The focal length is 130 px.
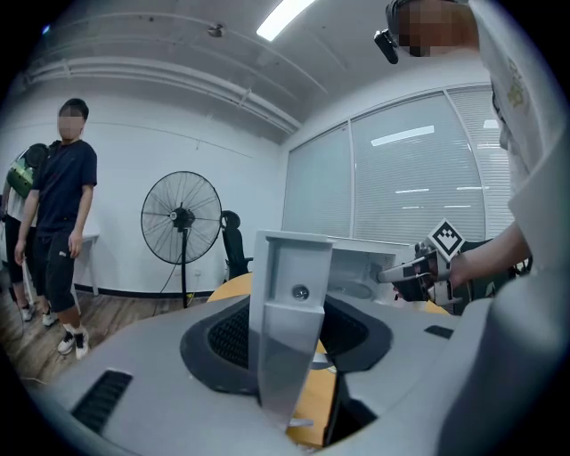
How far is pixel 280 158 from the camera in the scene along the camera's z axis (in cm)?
218.4

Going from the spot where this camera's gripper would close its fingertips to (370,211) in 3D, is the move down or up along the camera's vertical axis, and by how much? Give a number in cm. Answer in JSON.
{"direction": "up", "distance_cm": 17.6}

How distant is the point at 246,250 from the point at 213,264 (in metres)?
0.474

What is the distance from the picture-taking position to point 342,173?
1.282 m

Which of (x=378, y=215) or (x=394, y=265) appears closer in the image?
(x=394, y=265)

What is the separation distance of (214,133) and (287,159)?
1.179 metres

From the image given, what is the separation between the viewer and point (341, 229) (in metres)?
1.235

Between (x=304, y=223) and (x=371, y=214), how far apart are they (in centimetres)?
78.5

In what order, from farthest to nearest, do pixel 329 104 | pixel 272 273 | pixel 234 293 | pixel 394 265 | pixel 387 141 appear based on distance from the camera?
pixel 329 104, pixel 387 141, pixel 234 293, pixel 394 265, pixel 272 273

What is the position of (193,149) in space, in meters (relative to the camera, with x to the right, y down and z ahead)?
(-1.214, -1.010, 1.430)

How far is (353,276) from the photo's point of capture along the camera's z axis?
56.6 cm

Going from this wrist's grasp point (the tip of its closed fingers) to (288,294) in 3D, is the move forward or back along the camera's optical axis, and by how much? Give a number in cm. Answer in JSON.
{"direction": "back", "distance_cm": 3.3}

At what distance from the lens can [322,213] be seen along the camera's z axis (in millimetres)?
1428

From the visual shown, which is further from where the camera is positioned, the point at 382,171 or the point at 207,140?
the point at 207,140

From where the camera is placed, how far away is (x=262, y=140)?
2.035 metres

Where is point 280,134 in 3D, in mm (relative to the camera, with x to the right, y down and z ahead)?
(-96, -1720, 2267)

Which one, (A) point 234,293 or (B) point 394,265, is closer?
(B) point 394,265

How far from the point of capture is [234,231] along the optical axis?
1115 mm

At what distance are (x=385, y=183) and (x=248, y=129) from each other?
2.107m

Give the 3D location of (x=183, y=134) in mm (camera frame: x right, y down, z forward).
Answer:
(-1355, -1208, 1330)

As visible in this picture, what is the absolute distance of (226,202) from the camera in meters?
1.696

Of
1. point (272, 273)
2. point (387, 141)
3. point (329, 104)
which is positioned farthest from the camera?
point (329, 104)

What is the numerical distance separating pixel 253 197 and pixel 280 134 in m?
1.386

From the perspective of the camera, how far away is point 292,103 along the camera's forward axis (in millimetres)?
1966

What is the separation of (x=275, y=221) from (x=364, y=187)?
4.342 ft

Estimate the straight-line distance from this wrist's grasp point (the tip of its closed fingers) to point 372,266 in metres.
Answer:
0.527

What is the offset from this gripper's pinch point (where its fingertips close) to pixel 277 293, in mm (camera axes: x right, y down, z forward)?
(-13, -12, -33)
